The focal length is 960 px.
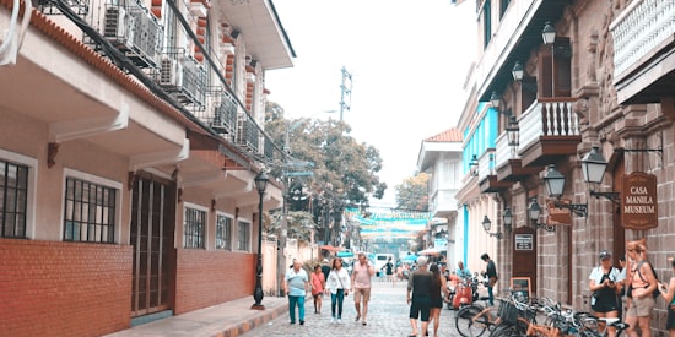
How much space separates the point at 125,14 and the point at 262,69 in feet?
70.4

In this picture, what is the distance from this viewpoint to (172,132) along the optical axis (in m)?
16.4

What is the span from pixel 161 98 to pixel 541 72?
769 centimetres

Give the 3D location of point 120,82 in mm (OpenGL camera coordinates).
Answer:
(-2918, 1160, -13010)

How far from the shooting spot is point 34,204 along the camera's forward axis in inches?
520

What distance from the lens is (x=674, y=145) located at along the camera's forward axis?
1339cm

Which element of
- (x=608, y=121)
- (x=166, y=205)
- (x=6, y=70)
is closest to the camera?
(x=6, y=70)

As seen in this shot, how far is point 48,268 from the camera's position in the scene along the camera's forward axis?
13235 millimetres

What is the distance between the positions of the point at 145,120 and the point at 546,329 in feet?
22.1

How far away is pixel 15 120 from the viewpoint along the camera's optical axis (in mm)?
12490

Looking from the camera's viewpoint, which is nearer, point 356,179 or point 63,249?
point 63,249

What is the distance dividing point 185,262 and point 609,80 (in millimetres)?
10439

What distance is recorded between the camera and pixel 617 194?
16219mm

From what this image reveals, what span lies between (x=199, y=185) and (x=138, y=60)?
25.3 feet

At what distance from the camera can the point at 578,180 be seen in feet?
63.7

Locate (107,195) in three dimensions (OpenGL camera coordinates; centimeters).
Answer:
(-399, -46, -1681)

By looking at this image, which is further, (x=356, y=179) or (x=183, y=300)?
(x=356, y=179)

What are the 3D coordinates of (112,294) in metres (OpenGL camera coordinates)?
(-3.77, -2.11, -16.32)

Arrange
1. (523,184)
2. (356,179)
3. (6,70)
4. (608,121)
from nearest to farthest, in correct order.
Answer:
(6,70)
(608,121)
(523,184)
(356,179)

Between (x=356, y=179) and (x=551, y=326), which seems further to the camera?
(x=356, y=179)

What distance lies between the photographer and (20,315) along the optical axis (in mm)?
12292

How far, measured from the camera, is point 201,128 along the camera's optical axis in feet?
59.1

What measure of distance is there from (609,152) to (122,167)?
8.69 m
